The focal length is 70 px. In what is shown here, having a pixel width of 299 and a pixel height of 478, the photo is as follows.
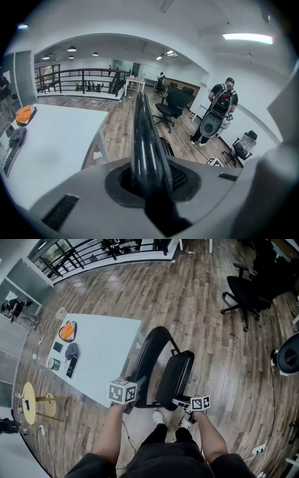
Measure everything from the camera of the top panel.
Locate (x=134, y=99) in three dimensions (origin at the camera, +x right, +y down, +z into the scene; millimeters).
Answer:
(-648, -883, 2902)

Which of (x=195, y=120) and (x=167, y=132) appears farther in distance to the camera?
(x=195, y=120)

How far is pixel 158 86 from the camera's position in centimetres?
521.0

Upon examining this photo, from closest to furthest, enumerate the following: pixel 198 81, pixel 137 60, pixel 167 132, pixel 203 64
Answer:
pixel 167 132 → pixel 203 64 → pixel 198 81 → pixel 137 60

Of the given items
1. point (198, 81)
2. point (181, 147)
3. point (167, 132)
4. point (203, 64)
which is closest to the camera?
point (181, 147)

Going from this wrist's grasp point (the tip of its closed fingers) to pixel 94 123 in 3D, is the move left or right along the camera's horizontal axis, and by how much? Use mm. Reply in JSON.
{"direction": "left", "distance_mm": 298}

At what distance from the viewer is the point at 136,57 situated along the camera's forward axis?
4288 mm

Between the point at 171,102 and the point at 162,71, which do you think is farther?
the point at 162,71

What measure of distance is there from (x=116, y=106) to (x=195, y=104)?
361.4 centimetres

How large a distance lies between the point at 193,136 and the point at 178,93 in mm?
1220

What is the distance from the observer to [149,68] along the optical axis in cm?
487.4

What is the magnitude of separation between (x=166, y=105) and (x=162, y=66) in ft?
16.818

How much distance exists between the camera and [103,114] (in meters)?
0.387

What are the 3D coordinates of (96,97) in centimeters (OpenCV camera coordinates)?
(-191.6, -80.1, 214.3)

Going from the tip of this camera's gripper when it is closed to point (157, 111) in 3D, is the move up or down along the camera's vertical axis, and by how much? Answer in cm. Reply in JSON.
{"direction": "up", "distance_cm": 35.6}

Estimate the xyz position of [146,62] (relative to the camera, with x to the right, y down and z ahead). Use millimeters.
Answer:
(-282, -4510, 4675)

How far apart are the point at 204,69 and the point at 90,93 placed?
15.542 feet

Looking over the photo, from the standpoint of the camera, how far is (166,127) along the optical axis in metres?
1.813

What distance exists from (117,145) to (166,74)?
6499 millimetres

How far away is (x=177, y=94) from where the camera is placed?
1805 mm

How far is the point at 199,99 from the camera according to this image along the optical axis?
3.040m

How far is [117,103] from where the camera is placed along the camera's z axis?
2.209 meters

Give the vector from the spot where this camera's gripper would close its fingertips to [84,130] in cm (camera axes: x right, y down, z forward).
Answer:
(-31.3, -0.4, 14.7)

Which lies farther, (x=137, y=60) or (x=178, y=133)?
(x=137, y=60)

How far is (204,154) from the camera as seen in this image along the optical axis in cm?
131.4

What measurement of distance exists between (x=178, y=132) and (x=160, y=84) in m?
4.573

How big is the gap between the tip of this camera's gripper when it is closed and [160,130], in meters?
1.556
